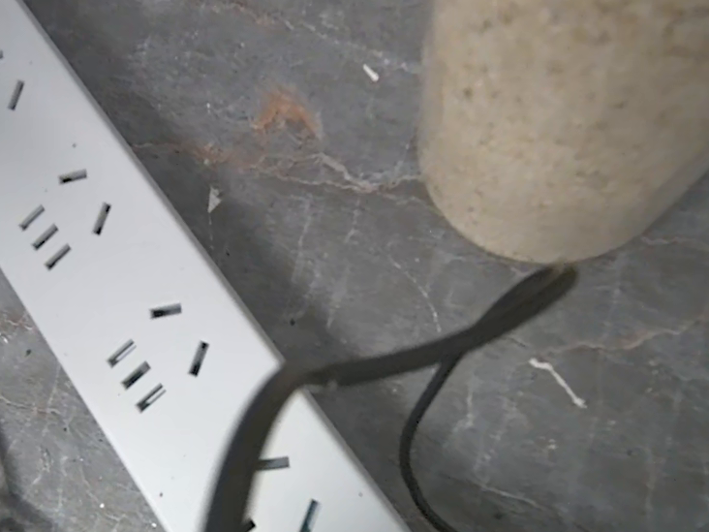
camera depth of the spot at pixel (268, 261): 18.6 centimetres
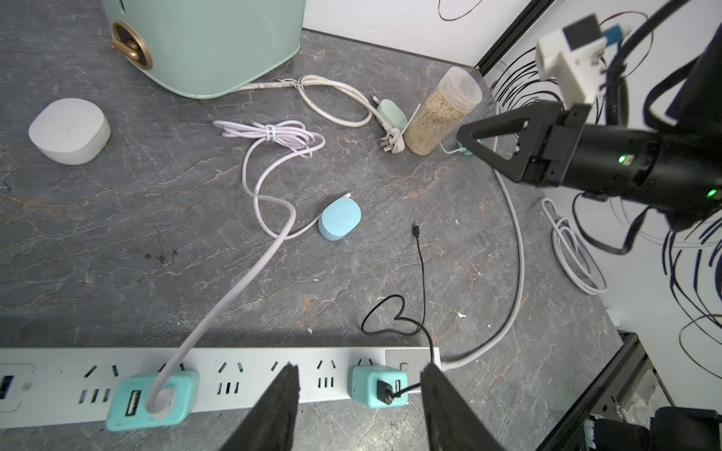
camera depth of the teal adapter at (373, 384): 21.3 centimetres
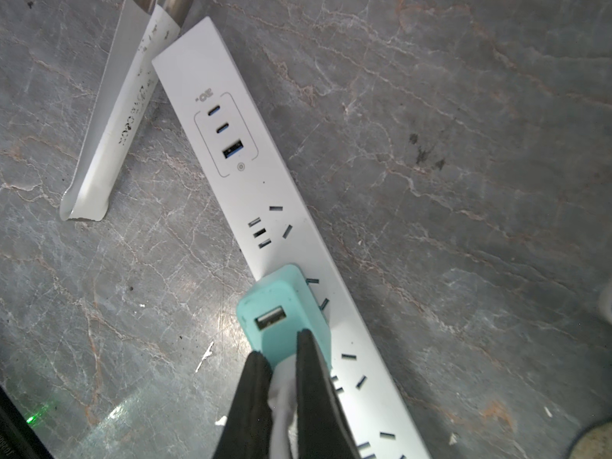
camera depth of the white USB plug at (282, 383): 7.7 centimetres
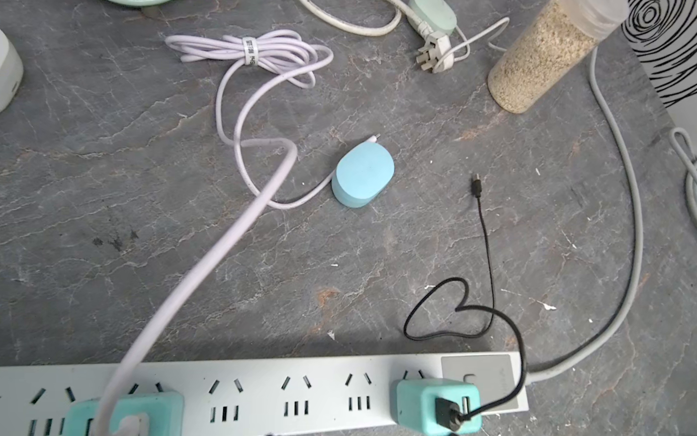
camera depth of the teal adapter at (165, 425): 15.1 centimetres
